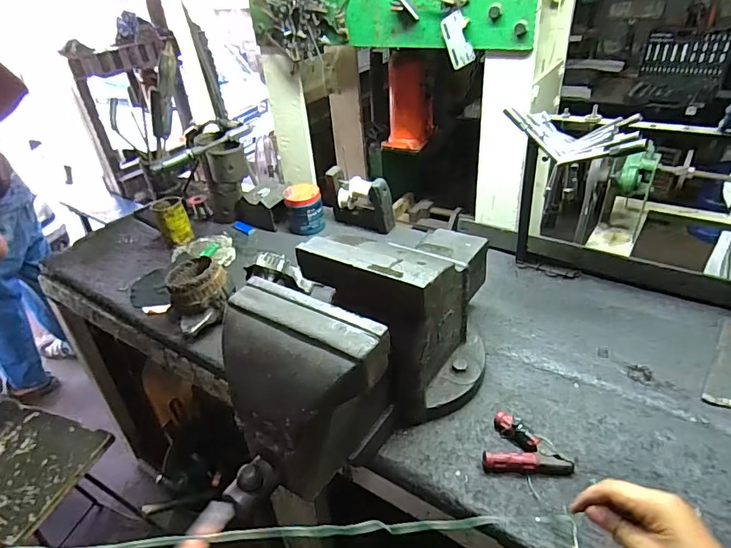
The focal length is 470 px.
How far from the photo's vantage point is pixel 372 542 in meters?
1.191

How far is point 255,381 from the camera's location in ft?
1.656

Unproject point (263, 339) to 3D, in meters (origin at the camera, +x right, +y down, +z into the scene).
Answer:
(-0.111, 0.071, 0.506)

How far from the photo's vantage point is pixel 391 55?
1.257 meters

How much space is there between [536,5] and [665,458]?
817 mm

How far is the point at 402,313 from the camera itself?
585 millimetres

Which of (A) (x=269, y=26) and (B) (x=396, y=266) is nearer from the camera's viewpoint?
(B) (x=396, y=266)

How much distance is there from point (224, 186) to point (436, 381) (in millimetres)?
787

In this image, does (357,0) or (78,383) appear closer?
(357,0)

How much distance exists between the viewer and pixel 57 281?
3.827 ft

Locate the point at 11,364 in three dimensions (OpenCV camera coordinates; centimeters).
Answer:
(-138.7, 35.5, 182.4)

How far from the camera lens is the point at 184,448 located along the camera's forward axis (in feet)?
3.983

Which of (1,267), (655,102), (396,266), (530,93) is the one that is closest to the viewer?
(396,266)

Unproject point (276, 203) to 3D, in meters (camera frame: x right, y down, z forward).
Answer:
(-0.230, -0.180, 1.199)

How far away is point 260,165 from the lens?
8.727 ft

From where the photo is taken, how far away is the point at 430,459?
65.0 centimetres

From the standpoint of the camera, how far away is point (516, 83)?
101.7 centimetres

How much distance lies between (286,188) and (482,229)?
1.668 ft

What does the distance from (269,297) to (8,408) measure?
1.115 meters

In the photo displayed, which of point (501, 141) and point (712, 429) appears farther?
point (501, 141)

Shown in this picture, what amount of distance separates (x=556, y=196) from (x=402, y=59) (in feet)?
2.187

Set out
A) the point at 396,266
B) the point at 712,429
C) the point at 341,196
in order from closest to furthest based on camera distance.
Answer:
the point at 396,266
the point at 712,429
the point at 341,196

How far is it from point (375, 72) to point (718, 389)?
1.131 metres
